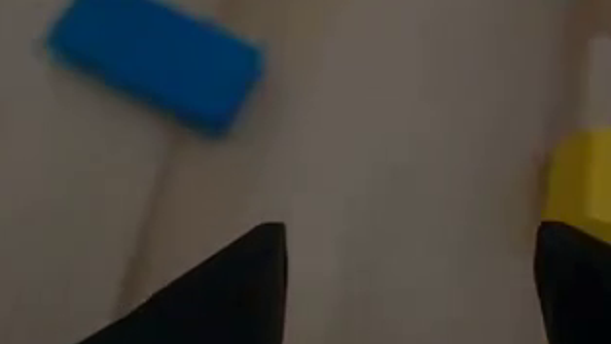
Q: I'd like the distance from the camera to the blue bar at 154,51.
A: 7.8 in.
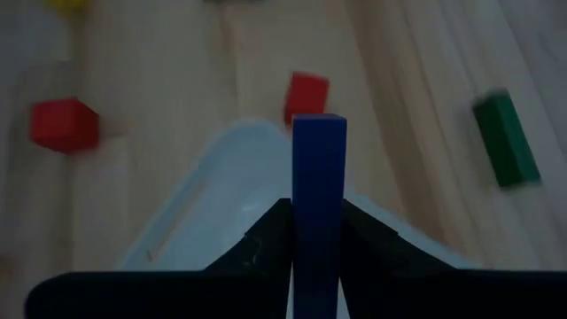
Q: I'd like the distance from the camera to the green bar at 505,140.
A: 8.3 in.
